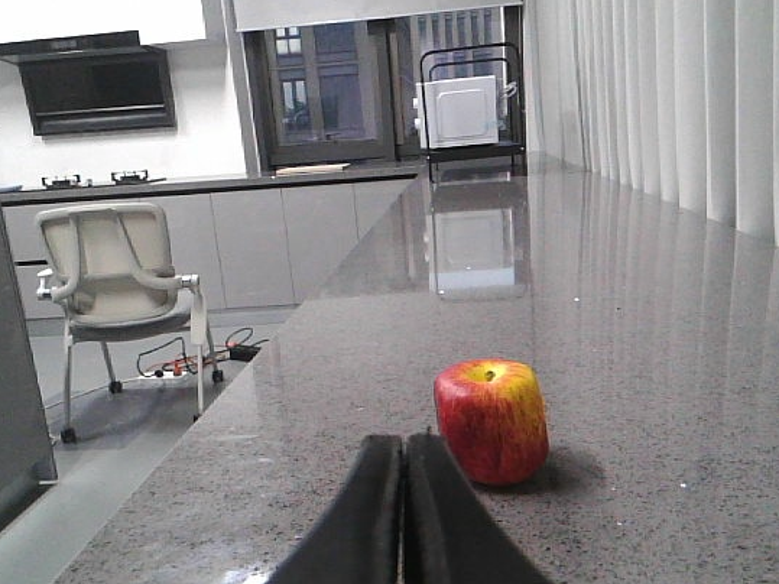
Q: Relative to my fingertips, how far to the side is the apple, in centimeters?
A: Something like 5.0 cm to the right.
Q: Tell me how much farther the gripper must advance to line up with the apple. Report lengths in centimeters.
A: Roughly 24.8 cm ahead of the tips.
